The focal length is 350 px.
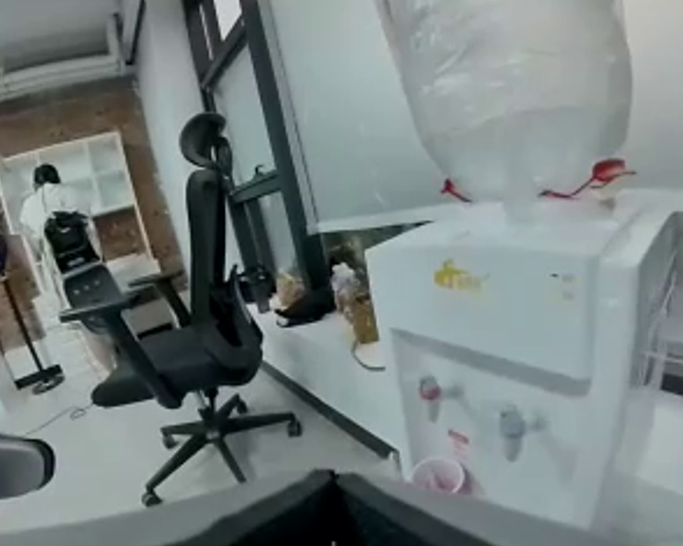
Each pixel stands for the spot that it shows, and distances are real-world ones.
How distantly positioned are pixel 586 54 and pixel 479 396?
36.9 cm

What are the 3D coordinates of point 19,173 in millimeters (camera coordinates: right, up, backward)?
(-2582, 868, -2209)

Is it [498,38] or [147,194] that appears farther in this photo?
[147,194]

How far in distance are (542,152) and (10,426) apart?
3144 millimetres

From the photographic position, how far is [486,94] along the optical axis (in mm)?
300

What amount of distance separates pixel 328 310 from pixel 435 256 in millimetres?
1324

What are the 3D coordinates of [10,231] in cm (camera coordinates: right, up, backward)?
(-258.8, 38.4, -214.3)

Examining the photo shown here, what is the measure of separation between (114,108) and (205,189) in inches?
107.90

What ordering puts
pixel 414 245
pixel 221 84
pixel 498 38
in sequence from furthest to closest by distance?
pixel 221 84 > pixel 414 245 > pixel 498 38

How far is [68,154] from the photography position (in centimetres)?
245.2

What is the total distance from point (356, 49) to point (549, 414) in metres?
1.29

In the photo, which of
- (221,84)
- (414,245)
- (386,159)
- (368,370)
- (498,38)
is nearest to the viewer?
(498,38)

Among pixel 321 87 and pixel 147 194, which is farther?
pixel 147 194

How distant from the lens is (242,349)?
111.5 cm

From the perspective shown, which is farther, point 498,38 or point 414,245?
point 414,245

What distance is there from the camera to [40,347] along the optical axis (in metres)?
2.40

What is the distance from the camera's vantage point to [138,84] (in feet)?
9.00

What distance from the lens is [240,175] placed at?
2.30 meters

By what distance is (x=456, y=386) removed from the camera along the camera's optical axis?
0.41 m

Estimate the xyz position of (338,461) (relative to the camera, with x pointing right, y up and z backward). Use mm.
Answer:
(-9, -701, -1203)

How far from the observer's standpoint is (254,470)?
1217 mm

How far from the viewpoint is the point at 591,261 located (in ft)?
0.74

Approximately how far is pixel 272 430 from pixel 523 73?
1.54 m
